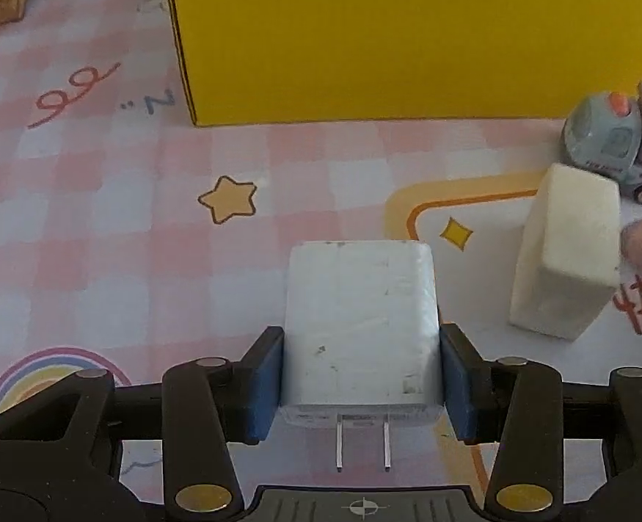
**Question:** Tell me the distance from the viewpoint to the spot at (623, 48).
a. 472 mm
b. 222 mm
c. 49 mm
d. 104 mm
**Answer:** b.

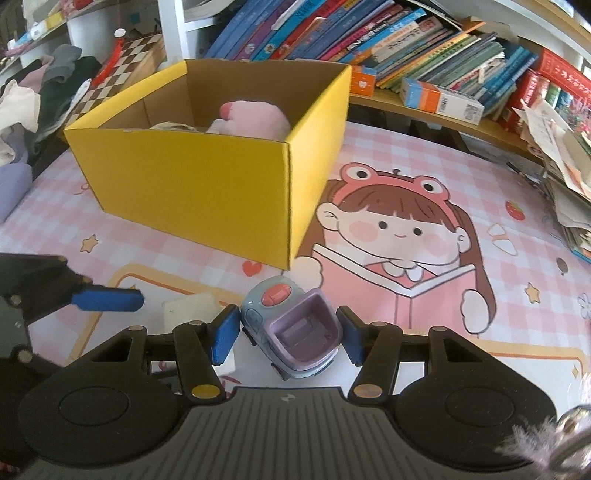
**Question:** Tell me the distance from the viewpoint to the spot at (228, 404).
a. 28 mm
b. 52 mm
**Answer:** b.

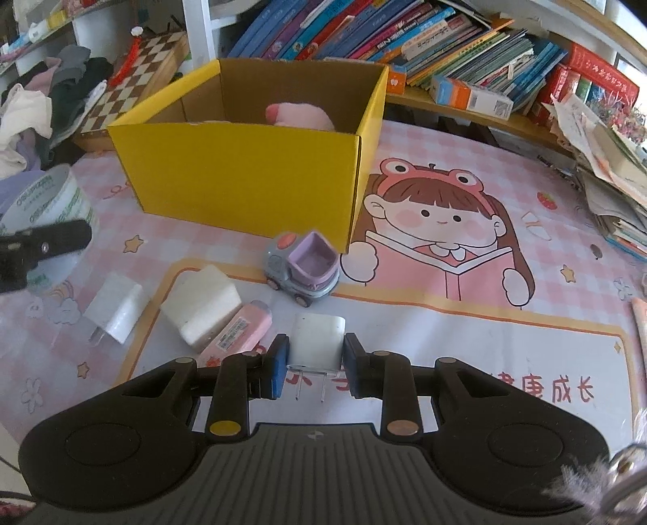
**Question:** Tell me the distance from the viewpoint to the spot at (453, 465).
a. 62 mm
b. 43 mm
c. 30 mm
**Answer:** b.

